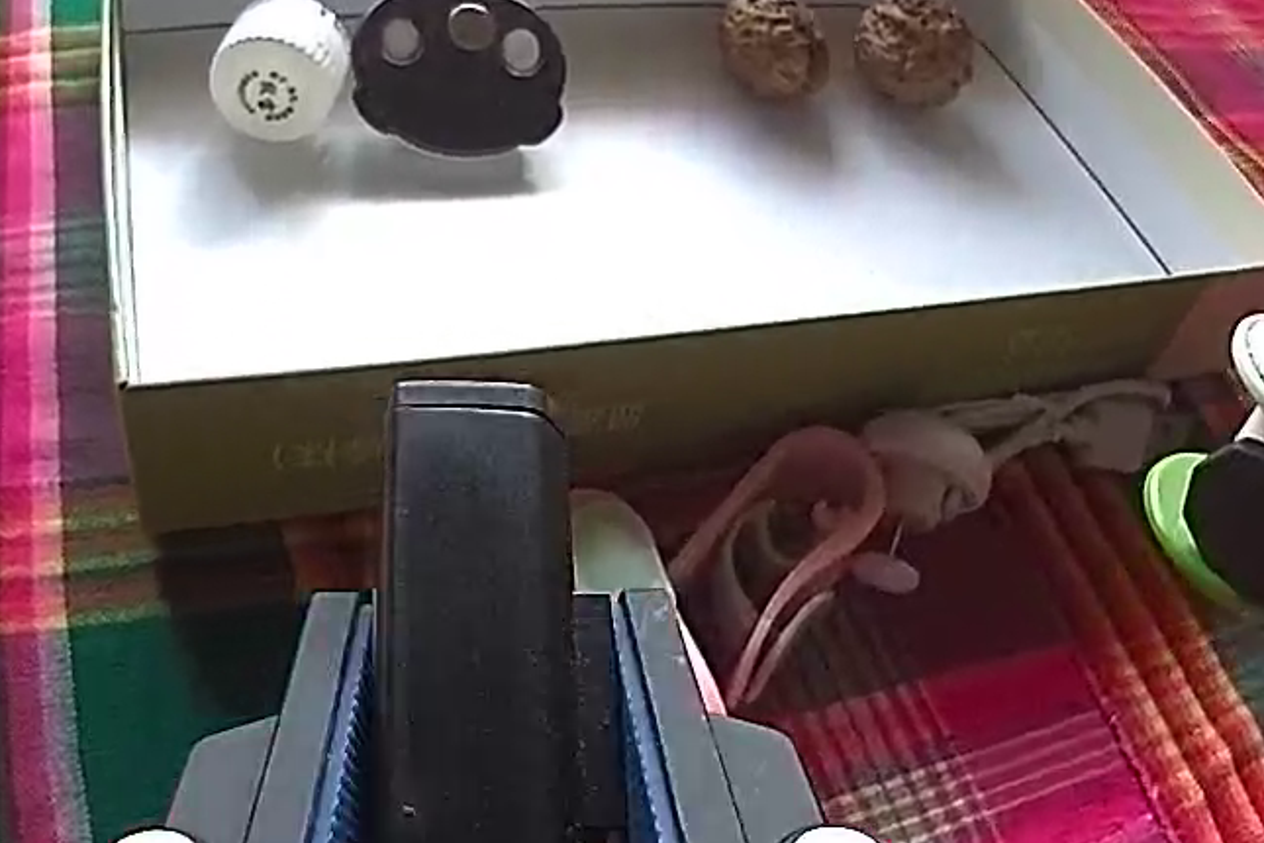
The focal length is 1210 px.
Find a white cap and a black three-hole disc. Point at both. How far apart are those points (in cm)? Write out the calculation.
White cap: at (275, 59), depth ≈ 23.8 cm
Black three-hole disc: at (461, 63), depth ≈ 25.3 cm
Offset in the image plane ≈ 3.8 cm
Depth offset = 25.3 - 23.8 = 1.5 cm
Total distance = √(offset in the image plane² + depth offset²) = √(3.8² + 1.5²) = 4.1 cm
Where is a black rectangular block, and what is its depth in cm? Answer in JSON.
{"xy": [477, 638], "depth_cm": 10.5}
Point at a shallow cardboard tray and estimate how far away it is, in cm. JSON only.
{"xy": [682, 363], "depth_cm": 18.1}
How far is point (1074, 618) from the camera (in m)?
0.195
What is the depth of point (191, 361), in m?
0.209
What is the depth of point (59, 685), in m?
0.168
